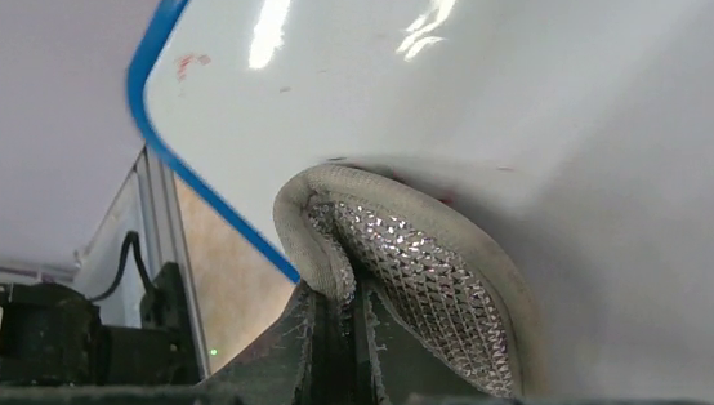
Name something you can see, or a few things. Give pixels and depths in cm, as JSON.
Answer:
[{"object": "grey cloth", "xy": [436, 279], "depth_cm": 12.9}]

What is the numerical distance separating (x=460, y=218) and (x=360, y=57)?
44 mm

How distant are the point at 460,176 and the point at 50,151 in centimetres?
64.8

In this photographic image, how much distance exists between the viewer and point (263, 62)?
0.14m

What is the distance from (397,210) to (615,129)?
0.166 ft

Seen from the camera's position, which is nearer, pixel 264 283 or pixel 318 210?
pixel 318 210

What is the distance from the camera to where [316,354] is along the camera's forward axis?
9.1cm

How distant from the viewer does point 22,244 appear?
0.73m

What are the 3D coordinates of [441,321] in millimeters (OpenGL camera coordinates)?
(20, -28, -132)

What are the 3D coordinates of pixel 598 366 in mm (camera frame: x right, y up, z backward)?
(64, -43, -146)

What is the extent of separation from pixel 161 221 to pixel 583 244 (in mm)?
531

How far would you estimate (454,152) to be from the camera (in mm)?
131

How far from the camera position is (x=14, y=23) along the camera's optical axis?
1.792ft

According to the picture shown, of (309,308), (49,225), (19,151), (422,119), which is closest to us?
(309,308)

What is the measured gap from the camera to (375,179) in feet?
0.43

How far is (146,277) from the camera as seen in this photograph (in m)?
0.53

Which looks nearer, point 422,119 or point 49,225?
point 422,119

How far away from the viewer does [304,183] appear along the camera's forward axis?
0.448 feet
